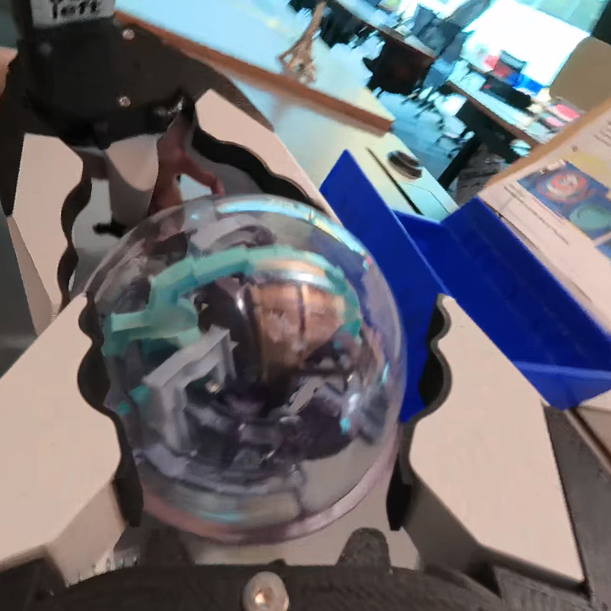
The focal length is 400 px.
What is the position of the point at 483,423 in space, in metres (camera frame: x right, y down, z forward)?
(0.034, 0.023, 0.082)

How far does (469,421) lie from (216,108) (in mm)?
191

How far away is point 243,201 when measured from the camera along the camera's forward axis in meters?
0.16

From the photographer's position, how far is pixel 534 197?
0.52 metres

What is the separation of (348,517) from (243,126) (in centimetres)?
24.2

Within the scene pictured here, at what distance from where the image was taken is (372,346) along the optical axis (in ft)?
0.50

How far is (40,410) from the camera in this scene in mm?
75

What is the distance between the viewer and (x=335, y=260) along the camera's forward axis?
0.510 ft

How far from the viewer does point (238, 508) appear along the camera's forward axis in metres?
0.14

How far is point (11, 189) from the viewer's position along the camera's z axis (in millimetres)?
155

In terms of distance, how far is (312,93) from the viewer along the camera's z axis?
2.955 feet

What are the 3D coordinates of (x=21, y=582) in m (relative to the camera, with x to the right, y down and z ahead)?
(-0.039, 0.038, 0.049)

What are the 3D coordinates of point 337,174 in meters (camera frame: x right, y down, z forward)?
(0.031, -0.144, 0.451)

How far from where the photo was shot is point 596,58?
177.2 cm
